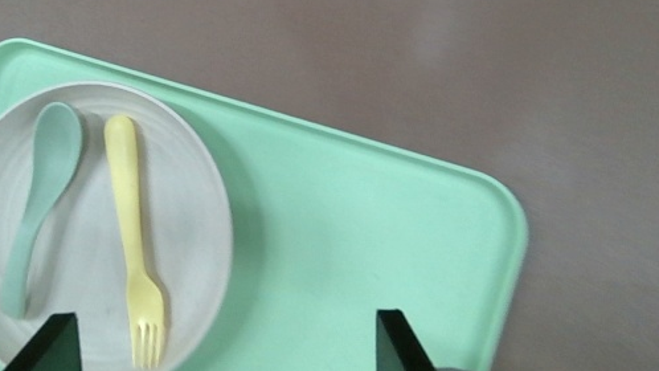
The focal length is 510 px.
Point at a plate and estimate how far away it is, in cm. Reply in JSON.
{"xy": [78, 276], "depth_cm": 33.6}
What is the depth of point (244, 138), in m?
0.33
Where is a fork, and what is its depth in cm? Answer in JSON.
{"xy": [146, 305], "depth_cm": 32.2}
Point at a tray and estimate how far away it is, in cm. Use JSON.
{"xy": [352, 225], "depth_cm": 31.1}
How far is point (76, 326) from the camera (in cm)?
14.9
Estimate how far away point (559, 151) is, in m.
0.29
